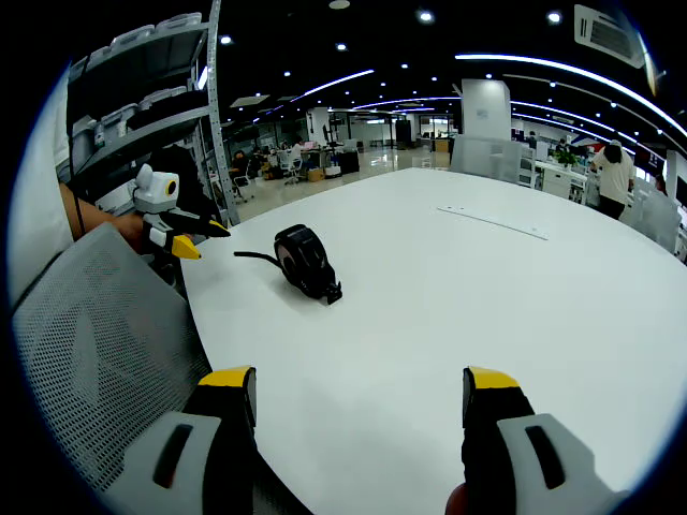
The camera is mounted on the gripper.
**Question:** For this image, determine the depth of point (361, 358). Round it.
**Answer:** Point (361, 358) sits 21 centimetres from the camera.

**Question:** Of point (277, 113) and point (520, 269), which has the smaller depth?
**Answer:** Measured from the camera, the closer of point (277, 113) and point (520, 269) is point (520, 269).

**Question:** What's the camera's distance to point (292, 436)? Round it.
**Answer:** Measured from the camera, point (292, 436) is 15 centimetres away.

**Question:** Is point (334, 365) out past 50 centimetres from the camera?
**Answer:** Nope.

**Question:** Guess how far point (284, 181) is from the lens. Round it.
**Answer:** Seen from the camera, point (284, 181) lies at a depth of 478 centimetres.

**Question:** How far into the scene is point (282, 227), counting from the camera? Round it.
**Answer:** The z-distance from the camera to point (282, 227) is 55 centimetres.

